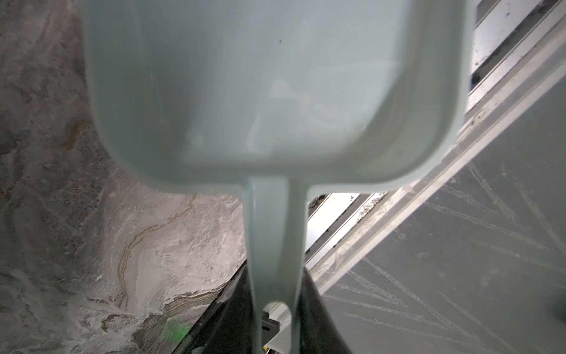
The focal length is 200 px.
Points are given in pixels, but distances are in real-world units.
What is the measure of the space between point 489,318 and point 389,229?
19.0 centimetres

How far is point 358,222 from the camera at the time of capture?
179mm

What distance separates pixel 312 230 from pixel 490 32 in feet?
0.580

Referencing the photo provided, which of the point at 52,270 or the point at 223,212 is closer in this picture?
the point at 223,212

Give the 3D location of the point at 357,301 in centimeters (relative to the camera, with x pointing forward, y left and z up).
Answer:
(21.9, -8.8, -14.0)

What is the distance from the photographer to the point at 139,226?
7.13 inches

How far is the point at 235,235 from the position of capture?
18.6 cm

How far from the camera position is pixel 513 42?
12.4cm

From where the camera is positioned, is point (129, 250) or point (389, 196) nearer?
point (389, 196)

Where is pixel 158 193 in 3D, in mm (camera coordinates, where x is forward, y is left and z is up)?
(167, 101, -22)

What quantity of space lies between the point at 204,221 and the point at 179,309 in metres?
0.130

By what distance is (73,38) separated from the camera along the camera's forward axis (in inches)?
4.80

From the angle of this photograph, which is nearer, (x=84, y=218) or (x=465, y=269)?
(x=84, y=218)

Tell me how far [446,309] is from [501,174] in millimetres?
161

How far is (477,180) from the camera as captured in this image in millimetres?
158

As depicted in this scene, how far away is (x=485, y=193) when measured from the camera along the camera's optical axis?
6.41 inches

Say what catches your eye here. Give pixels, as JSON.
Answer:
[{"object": "pale blue dustpan", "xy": [276, 91]}]

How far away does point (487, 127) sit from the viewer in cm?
14.2
